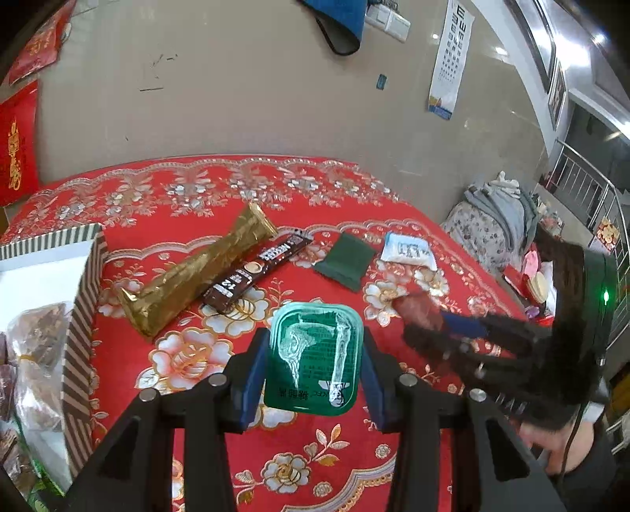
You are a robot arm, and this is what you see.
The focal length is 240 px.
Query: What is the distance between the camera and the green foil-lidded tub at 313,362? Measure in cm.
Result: The distance from the camera to the green foil-lidded tub at 313,362 is 10.1 cm.
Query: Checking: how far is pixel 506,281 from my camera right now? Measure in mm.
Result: Pixel 506,281 sits 917 mm from the camera.
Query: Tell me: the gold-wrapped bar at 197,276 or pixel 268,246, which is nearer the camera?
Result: When the gold-wrapped bar at 197,276 and pixel 268,246 are compared by distance to the camera, the closer is the gold-wrapped bar at 197,276.
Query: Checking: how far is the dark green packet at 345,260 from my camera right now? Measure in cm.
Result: The z-distance from the camera to the dark green packet at 345,260 is 26.8 cm.
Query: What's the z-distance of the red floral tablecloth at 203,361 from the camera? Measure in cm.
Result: In camera coordinates, the red floral tablecloth at 203,361 has a depth of 15.4 cm.
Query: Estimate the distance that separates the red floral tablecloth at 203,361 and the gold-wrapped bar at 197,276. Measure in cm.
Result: The distance from the red floral tablecloth at 203,361 to the gold-wrapped bar at 197,276 is 6.8 cm.
